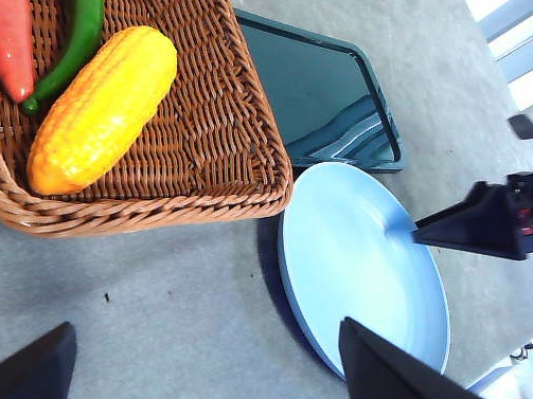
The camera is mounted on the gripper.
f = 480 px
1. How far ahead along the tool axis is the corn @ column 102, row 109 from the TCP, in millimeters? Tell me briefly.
Roughly 154 mm ahead of the tips.
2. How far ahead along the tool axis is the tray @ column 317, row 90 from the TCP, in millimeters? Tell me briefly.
Roughly 414 mm ahead of the tips.
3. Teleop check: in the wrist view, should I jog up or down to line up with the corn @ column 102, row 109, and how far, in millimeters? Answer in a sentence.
It's 35 mm up.
